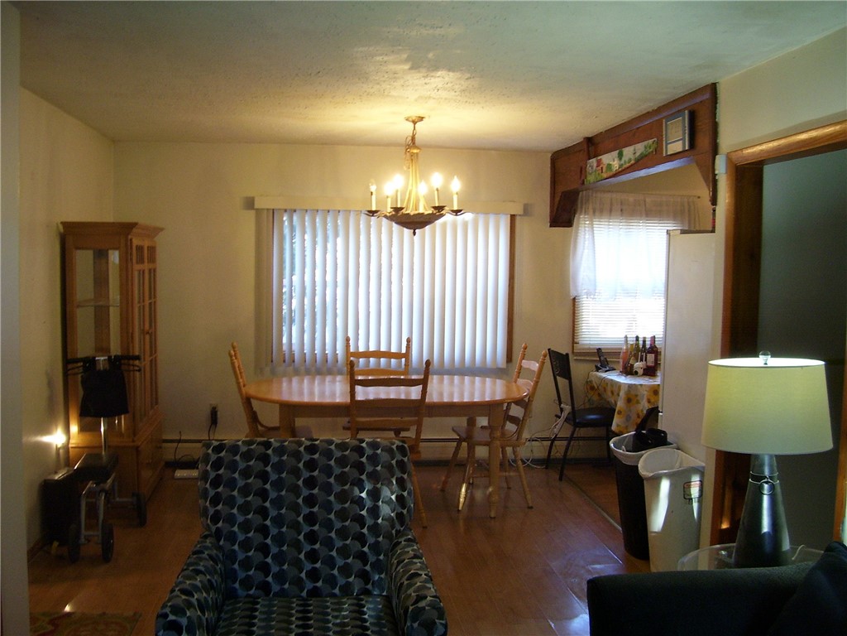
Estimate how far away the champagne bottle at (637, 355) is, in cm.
631.9
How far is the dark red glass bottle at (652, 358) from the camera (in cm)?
628.6
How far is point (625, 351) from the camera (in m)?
6.334
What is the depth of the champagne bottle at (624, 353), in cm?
637.1
